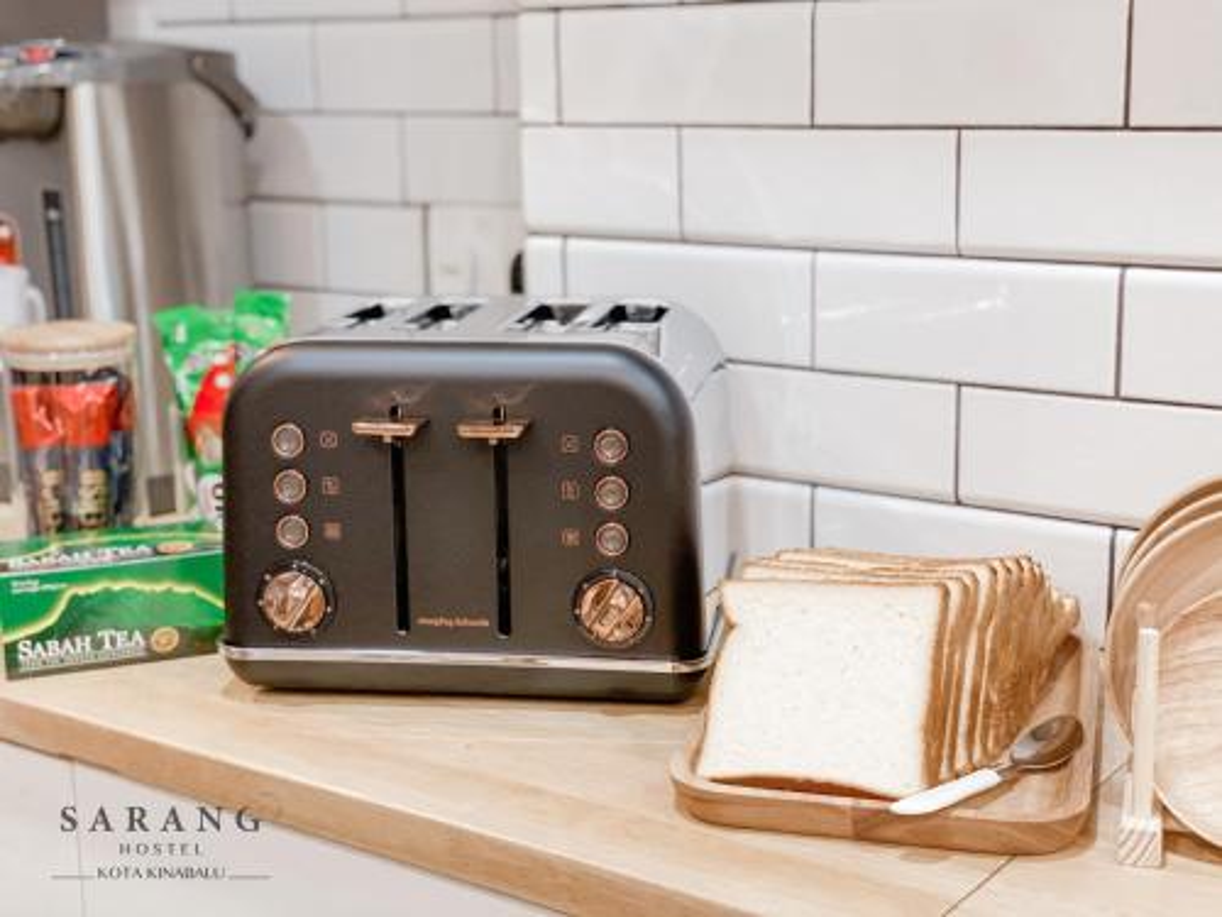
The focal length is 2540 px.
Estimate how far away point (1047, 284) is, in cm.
165.7
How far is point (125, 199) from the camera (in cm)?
212.3
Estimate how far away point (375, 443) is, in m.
1.600
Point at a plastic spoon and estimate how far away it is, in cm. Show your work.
Pixel: (1022, 759)
Opposite edges: (893, 813), (1081, 729)
Size in the image = √((1081 - 893)² + (813 - 729)²) = 206 px
Real size ≈ 11.8 cm
Depth = focal length × real size / size in the image = 2540 × 11.8 / 206 = 145.5 cm
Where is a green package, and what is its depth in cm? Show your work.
Pixel: (213, 372)
Opposite edges: (201, 514), (238, 292)
Size in the image = √((238 - 201)² + (514 - 292)²) = 225 px
Real size ≈ 16.8 cm
Depth = focal length × real size / size in the image = 2540 × 16.8 / 225 = 189.7 cm
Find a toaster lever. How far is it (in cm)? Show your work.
Pixel: (389, 429)
Opposite edges: (353, 429), (424, 426)
Size in the image = √((424 - 353)² + (429 - 426)²) = 71 px
Real size ≈ 4.4 cm
Depth = focal length × real size / size in the image = 2540 × 4.4 / 71 = 157.4 cm
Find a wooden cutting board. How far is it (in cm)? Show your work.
Pixel: (954, 827)
Opposite edges: (690, 813), (1096, 764)
Size in the image = √((1096 - 690)² + (813 - 764)²) = 409 px
Real size ≈ 22.8 cm
Depth = focal length × real size / size in the image = 2540 × 22.8 / 409 = 141.6 cm
